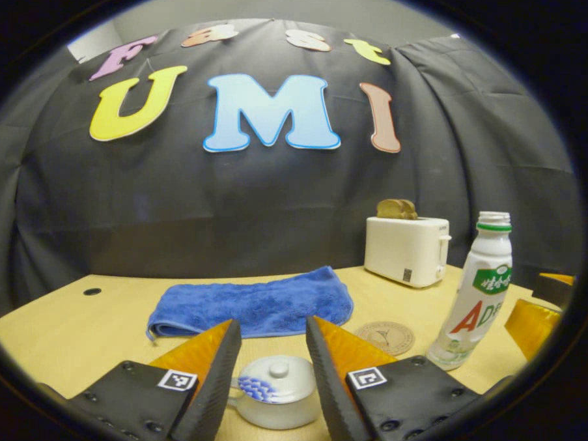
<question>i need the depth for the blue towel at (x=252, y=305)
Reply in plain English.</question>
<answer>The distance from the camera to the blue towel at (x=252, y=305) is 33 cm.</answer>
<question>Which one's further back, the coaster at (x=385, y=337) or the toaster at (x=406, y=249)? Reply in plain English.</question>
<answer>Of the two, the coaster at (x=385, y=337) and the toaster at (x=406, y=249), the farther is the toaster.</answer>
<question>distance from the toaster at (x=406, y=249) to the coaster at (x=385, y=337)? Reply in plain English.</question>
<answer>The Euclidean distance from the toaster at (x=406, y=249) to the coaster at (x=385, y=337) measures 27 cm.</answer>
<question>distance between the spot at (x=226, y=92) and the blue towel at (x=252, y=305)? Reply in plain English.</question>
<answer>The direct distance between the spot at (x=226, y=92) and the blue towel at (x=252, y=305) works out to 68 cm.</answer>
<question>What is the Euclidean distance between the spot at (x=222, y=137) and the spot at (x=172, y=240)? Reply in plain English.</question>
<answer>Between the spot at (x=222, y=137) and the spot at (x=172, y=240), the distance is 37 cm.</answer>
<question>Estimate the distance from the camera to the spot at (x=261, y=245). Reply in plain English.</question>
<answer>Judging by eye, the spot at (x=261, y=245) is 59 cm from the camera.</answer>
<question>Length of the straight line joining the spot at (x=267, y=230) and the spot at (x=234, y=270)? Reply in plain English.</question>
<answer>The spot at (x=267, y=230) and the spot at (x=234, y=270) are 17 cm apart.</answer>
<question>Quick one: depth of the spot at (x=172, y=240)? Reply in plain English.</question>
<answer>Looking through the camera, the spot at (x=172, y=240) is about 53 cm away.</answer>
